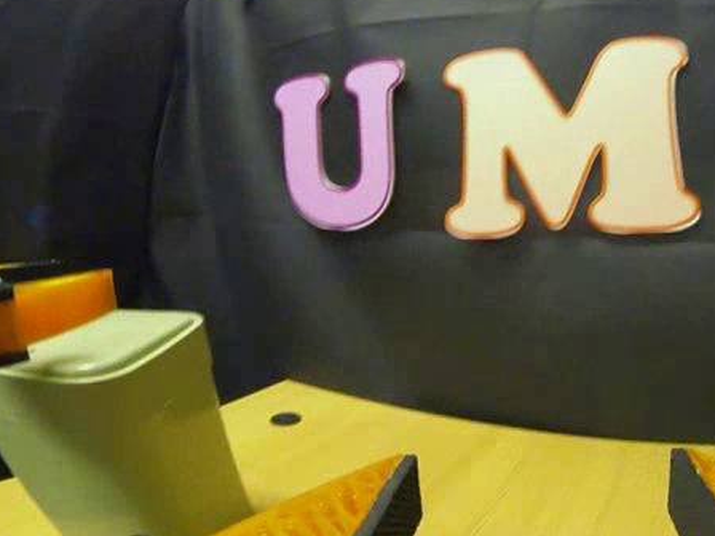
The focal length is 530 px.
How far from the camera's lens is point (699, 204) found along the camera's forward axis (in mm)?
520

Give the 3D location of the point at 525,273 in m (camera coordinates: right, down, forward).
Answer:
(0.223, 0.007, 0.670)

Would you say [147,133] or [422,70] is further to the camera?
[147,133]

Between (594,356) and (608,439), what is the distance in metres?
0.146

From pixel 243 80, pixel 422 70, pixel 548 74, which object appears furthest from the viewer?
pixel 243 80

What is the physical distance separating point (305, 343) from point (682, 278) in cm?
64.9

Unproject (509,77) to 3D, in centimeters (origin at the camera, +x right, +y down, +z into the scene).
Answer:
(19.6, -30.3, 66.3)

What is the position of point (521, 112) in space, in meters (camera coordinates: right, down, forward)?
(0.210, -0.242, 0.656)

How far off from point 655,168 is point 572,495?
0.455 meters

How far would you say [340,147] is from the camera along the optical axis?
0.851 m

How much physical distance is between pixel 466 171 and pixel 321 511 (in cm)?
65.3

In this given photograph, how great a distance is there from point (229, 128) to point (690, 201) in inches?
33.39

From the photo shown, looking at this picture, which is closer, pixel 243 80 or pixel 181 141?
pixel 243 80

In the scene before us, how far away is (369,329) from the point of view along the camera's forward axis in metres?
0.852

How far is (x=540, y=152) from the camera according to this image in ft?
2.106

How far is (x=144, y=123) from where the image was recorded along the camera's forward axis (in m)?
1.122

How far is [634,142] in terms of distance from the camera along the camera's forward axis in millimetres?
563

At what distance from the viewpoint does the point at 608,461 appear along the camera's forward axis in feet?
1.784

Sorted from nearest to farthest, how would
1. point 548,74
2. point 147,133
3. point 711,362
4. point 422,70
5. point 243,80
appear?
point 711,362, point 548,74, point 422,70, point 243,80, point 147,133

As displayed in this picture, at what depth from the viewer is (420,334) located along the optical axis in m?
0.792

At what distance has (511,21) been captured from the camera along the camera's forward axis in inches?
26.17

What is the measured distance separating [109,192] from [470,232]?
0.826 metres

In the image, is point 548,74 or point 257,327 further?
point 257,327
